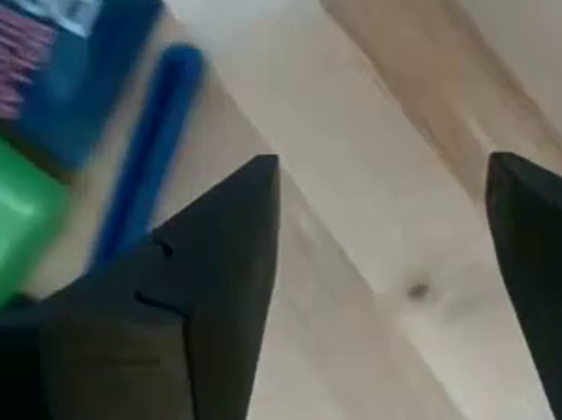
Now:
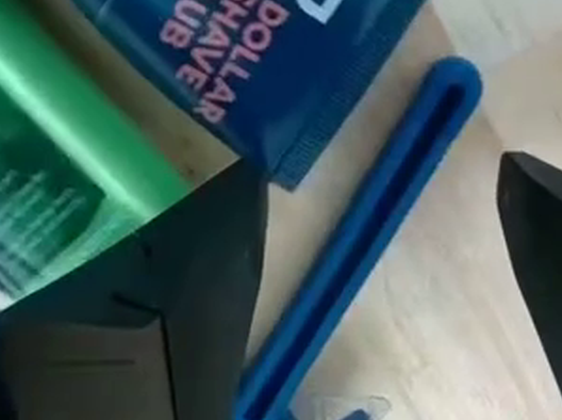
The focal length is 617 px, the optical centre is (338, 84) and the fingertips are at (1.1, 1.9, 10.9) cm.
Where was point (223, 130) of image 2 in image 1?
[16, 124]
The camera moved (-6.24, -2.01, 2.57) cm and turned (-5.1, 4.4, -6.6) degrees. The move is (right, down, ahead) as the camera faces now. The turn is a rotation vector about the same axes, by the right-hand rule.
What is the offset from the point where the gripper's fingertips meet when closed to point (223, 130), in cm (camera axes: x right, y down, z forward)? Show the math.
Match in image 1: (16, 124)
Lens distortion: small
With the camera's turn undone = (16, 124) rotated by (5.1, -4.4, 6.6) degrees = (-47, 28)
Shift in x = -47 - 223 = -270 px
Pixels from centre = -47 - 338 = -385 px
Depth = (focal length * move right - pixels from centre * move ahead) / shift = (617 * (-6.24) - (-385) * 2.57) / (-270) = (-3850.08 - (-989.45)) / (-270) = -2860.63 / (-270) = 10.6 cm
Right of the camera = (x - centre x) * depth / focal length = (223 - 338) * 10.6 / 617 = -2.0 cm
Down from the camera = (y - centre y) * depth / focal length = (130 - 84) * 10.6 / 617 = 0.8 cm
Offset = (right, down, depth) - fingertips = (-2.0, 0.8, 10.6) - (1.1, 1.9, 10.9) = (-3.1, -1.1, -0.3) cm
Is that point where the fingertips would close? maybe
